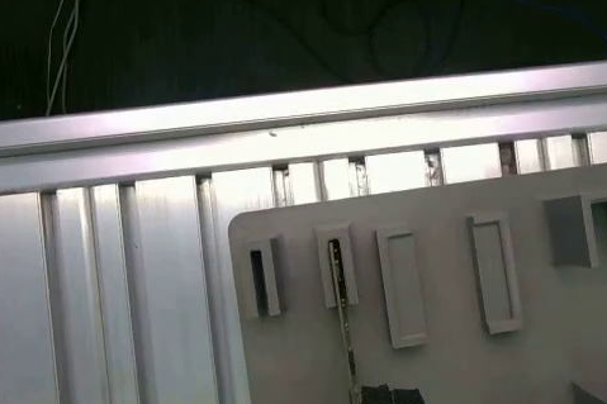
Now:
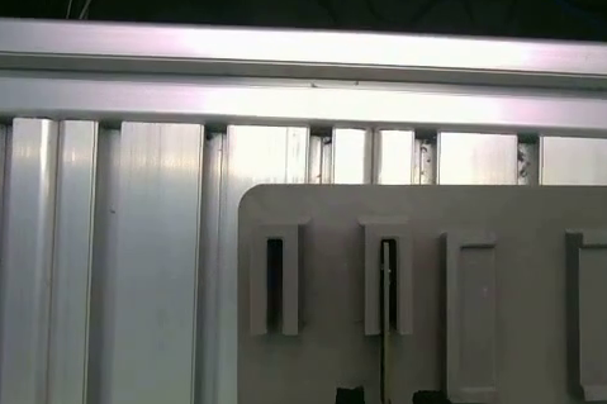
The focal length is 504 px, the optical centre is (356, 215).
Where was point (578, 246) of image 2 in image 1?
[472, 225]
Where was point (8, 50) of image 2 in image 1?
[45, 140]
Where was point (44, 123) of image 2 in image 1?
[79, 190]
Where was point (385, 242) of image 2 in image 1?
[331, 242]
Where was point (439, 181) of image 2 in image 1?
[370, 191]
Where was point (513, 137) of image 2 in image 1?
[421, 152]
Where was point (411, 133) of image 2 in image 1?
[345, 160]
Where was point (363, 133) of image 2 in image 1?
[311, 164]
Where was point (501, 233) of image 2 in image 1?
[418, 223]
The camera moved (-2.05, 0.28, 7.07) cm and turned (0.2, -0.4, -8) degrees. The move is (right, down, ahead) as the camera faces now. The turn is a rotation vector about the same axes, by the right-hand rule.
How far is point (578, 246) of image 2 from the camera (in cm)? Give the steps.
Match in image 1: (472, 225)
Lens distortion: small
Corrected for the turn = (472, 225) rotated by (-0.2, 0.4, 8) degrees = (473, 243)
Shift in x = 473 - 578 = -105 px
Pixels from centre = 473 - 356 = 117 px
Depth = (focal length * move right - pixels from centre * move ahead) / shift = (504 * (-2.05) - 117 * 7.07) / (-105) = (-1033.2 - 827.19) / (-105) = -1860.39 / (-105) = 17.7 cm
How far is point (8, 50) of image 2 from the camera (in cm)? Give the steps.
Match in image 1: (45, 140)
Lens distortion: small
Corrected for the turn = (45, 140) rotated by (-0.2, 0.4, 8) degrees = (63, 100)
Shift in x = 63 - 8 = 55 px
Pixels from centre = 63 - 356 = -293 px
Depth = (focal length * move right - pixels from centre * move ahead) / shift = (504 * (-2.05) - (-293) * 7.07) / 55 = (-1033.2 - (-2071.51)) / 55 = 1038.31 / 55 = 18.9 cm
